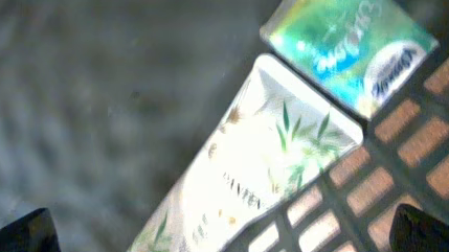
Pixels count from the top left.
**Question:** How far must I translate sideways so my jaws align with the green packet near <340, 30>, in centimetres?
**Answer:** Right by 5.5 centimetres

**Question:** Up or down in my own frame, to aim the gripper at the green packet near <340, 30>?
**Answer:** Up

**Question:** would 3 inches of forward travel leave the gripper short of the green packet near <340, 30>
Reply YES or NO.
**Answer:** YES

